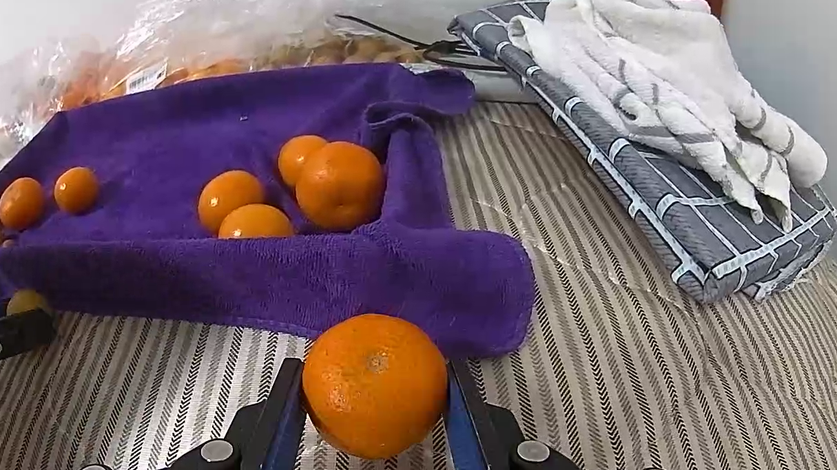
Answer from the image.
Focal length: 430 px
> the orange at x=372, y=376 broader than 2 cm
Yes.
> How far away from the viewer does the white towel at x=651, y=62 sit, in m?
Close to 0.189 m.
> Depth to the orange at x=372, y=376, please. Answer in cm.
10.1 cm, roughly.
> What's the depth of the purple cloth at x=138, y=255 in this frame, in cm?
Roughly 15.7 cm.
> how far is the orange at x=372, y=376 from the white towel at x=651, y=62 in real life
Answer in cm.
The distance is about 23.4 cm.
